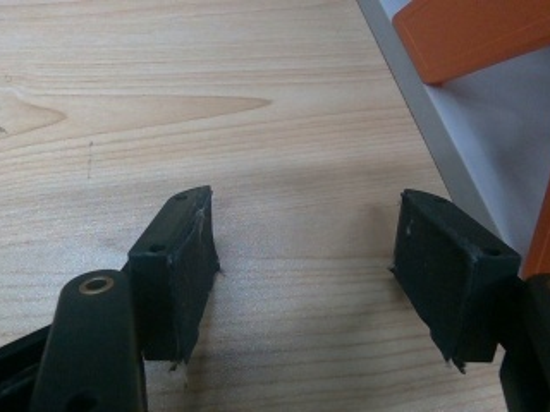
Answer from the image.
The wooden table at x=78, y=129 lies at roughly 13 centimetres from the camera.
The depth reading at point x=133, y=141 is 13 centimetres.
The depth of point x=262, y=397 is 9 centimetres.
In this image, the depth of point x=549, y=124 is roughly 13 centimetres.
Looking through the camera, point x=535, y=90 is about 14 centimetres away.
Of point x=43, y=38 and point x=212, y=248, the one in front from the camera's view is point x=212, y=248.
